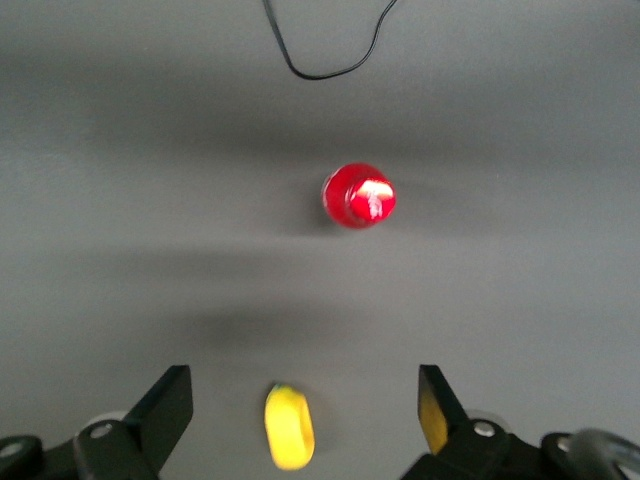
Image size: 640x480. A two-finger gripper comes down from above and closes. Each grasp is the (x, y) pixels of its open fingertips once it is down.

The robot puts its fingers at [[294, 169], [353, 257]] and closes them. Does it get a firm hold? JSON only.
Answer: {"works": false, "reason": "slips"}

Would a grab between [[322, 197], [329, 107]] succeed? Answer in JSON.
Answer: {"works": false, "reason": "slips"}

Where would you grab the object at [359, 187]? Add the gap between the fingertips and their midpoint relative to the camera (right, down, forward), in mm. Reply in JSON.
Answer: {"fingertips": [[350, 238], [359, 151]], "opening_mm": 56, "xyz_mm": [19, -29, 248]}

